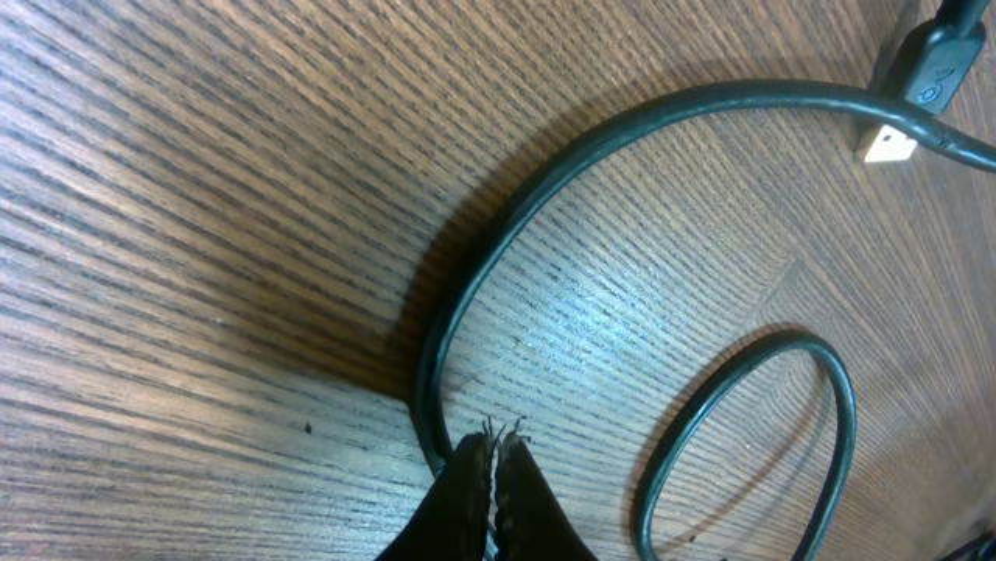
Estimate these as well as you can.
Q: What's the approach-axis offset to the plug at (942, 45) from the fingertips? Report lengths in cm.
A: 5.5 centimeters more.
Q: Operator question: how far should I jog the arm left/right and up/down to center on the plug at (942, 45)? Report lengths in cm.
A: 10.1 centimeters right and 7.0 centimeters up to line up with the plug at (942, 45).
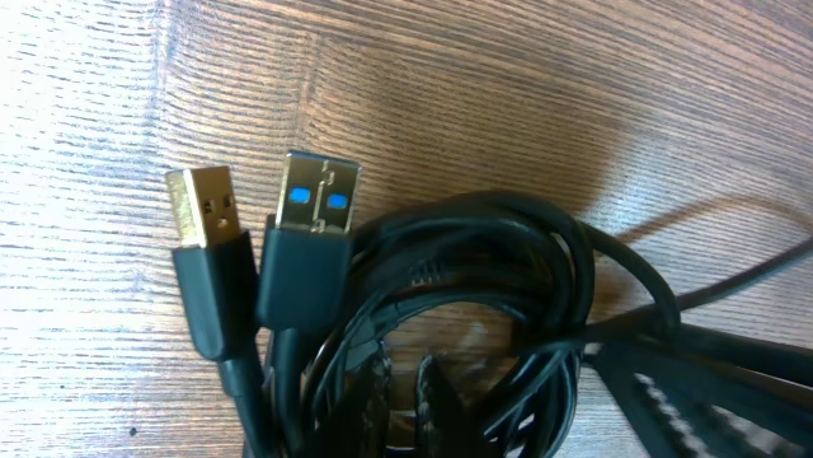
Q: Operator question: how far should I jog the arm left/right and up/down to center on the gold USB plug at (210, 209)? Report lengths in cm.
A: 3.4 centimeters left and 4.4 centimeters up to line up with the gold USB plug at (210, 209).
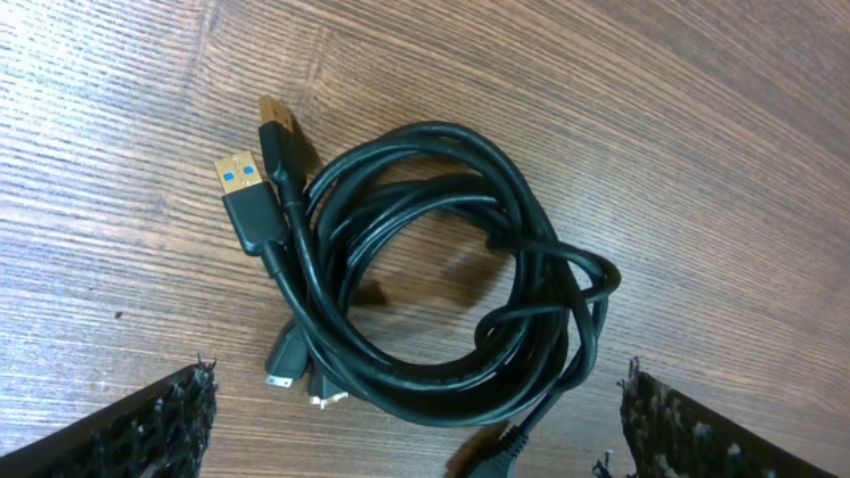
Q: Operator question: how far should I jog the arm left/right and up/down to center on the gold USB plug at (237, 170)? Report lengths in cm.
A: 5.7 centimeters left and 3.4 centimeters up to line up with the gold USB plug at (237, 170).
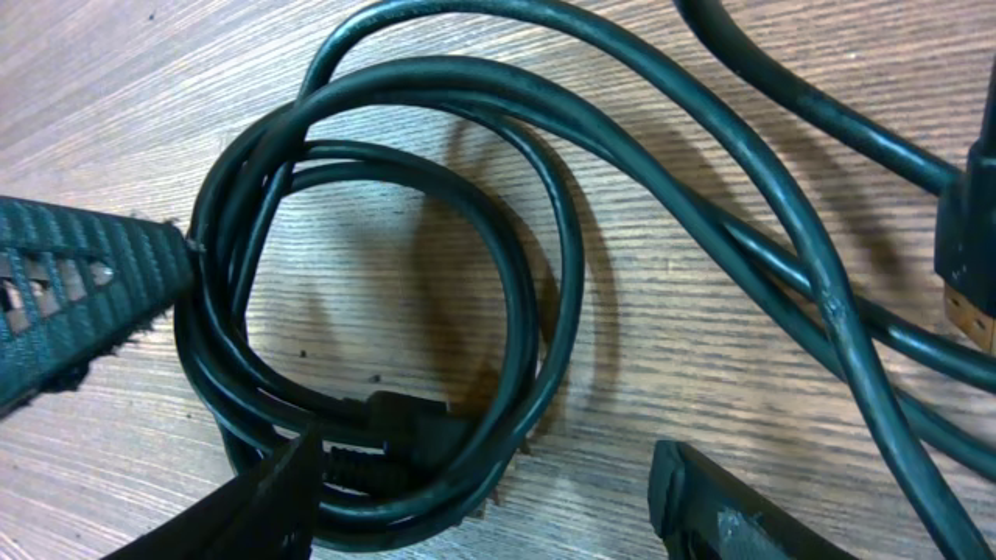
Q: Operator question: how far should I jog the arm left/right and up/down to center on the plug at (967, 207)? Report lengths in cm.
A: 7.6 centimeters right and 4.8 centimeters up to line up with the plug at (967, 207).
